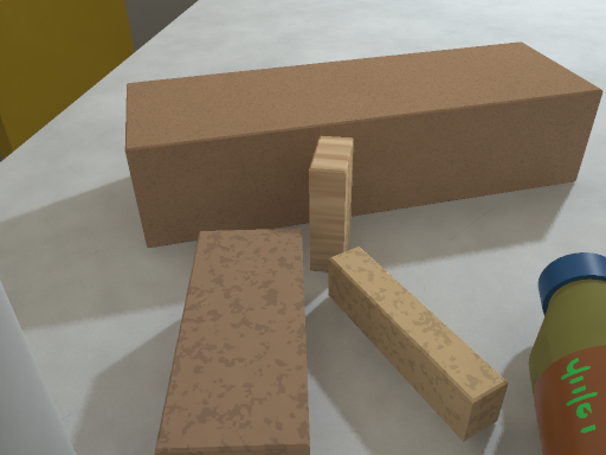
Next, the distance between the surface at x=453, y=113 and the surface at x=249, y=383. 17.4 centimeters
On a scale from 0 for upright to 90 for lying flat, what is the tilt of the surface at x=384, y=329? 0 degrees
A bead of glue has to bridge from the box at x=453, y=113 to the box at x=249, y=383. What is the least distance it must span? 4.3 centimeters
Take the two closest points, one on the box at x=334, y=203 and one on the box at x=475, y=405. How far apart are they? 0.8 centimeters
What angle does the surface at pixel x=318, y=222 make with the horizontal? 90 degrees
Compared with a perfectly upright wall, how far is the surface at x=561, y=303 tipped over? 36 degrees
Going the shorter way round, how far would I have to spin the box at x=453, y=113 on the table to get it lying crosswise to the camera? 13 degrees
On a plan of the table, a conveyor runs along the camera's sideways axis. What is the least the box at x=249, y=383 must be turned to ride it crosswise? 1 degree
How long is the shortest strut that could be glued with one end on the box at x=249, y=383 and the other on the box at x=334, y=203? 1.7 centimeters
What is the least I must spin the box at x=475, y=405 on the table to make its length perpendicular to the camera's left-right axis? 30 degrees
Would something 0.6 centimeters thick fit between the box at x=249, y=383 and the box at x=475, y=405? yep
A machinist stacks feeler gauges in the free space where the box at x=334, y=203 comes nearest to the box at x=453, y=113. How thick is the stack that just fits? 0.9 centimeters
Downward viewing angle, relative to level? 36 degrees
